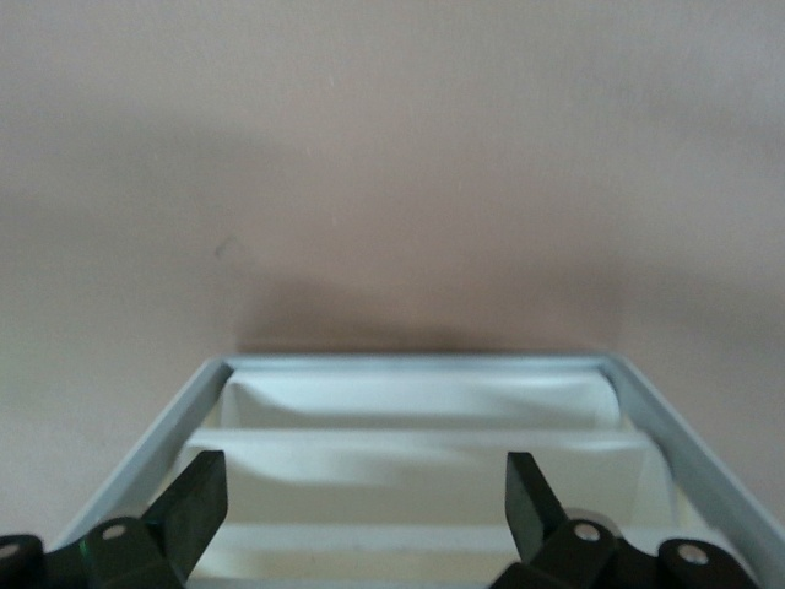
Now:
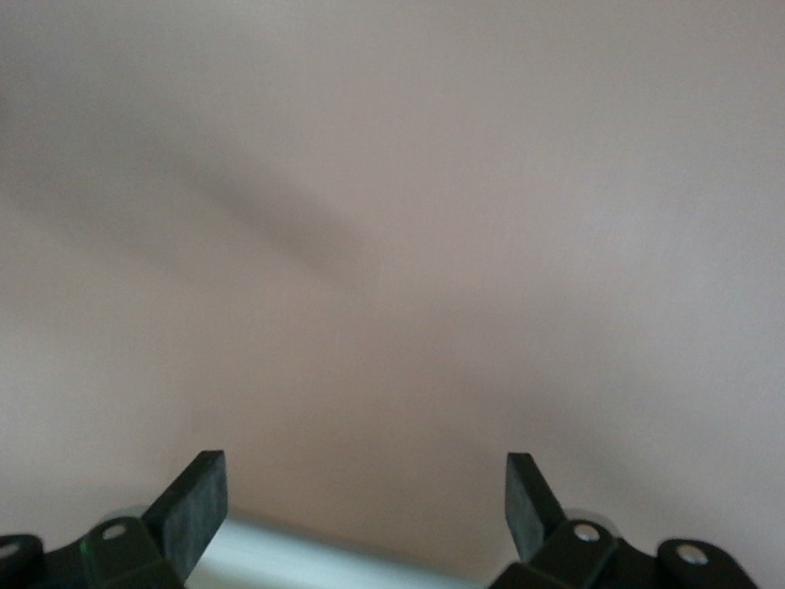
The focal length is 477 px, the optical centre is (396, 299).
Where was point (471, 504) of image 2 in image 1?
[560, 233]
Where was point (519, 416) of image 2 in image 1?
[582, 82]
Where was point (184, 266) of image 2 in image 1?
[126, 35]
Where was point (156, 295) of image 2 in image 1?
[112, 87]
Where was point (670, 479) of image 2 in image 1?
out of view
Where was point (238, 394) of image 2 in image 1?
[243, 181]
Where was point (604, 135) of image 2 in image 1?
out of view
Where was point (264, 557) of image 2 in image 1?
[339, 371]
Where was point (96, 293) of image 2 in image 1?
[53, 112]
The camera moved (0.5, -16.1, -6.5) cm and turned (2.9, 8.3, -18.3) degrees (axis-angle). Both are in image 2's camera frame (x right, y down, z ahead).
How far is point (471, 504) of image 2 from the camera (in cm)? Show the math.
In image 1: (560, 233)
Lens distortion: small
Corrected for the turn = (560, 233) rotated by (-2.9, -8.3, 18.3) degrees = (495, 301)
Shift in y = 301 − 504 = -203 px
Pixels from centre = 301 − 299 = 2 px
Depth = (focal length × move down − pixels from centre × move ahead) / shift = (477 × (-16.1) − 2 × (-6.5)) / (-203) = (-7679.7 − (-13)) / (-203) = -7666.7 / (-203) = 37.8 cm
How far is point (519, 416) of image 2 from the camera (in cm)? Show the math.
In image 1: (582, 82)
Lens distortion: small
Corrected for the turn = (582, 82) rotated by (-2.9, -8.3, 18.3) degrees = (555, 174)
Shift in y = 174 − 416 = -242 px
Pixels from centre = 174 − 299 = -125 px
Depth = (focal length × move down − pixels from centre × move ahead) / shift = (477 × (-16.1) − (-125) × (-6.5)) / (-242) = (-7679.7 − 812.5) / (-242) = -8492.2 / (-242) = 35.1 cm
